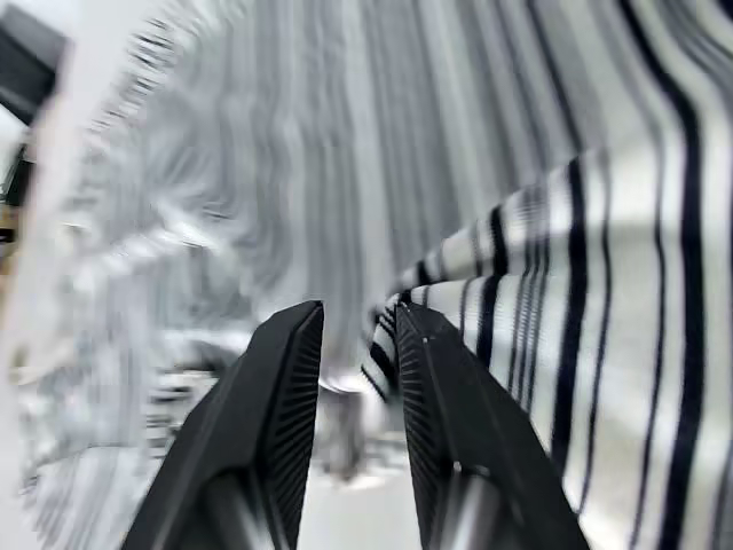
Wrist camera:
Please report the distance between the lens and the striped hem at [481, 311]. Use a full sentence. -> In camera coordinates, the striped hem at [481, 311] has a depth of 3.7 in.
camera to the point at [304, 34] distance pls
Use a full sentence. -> In this image, the depth of the point at [304, 34] is roughly 8.2 in.
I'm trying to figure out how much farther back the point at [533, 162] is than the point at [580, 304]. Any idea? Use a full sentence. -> Seen from the camera, the point at [533, 162] lies further off than the point at [580, 304] by about 1.1 in.
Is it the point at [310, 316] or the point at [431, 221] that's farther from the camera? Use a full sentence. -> From the camera's viewpoint, the farther of the point at [310, 316] and the point at [431, 221] is the point at [431, 221].
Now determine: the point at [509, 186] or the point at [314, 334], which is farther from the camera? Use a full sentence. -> Between the point at [509, 186] and the point at [314, 334], the one lying at greater depth is the point at [509, 186].
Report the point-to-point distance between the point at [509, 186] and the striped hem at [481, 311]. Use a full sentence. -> The point at [509, 186] and the striped hem at [481, 311] are 1.8 in apart.
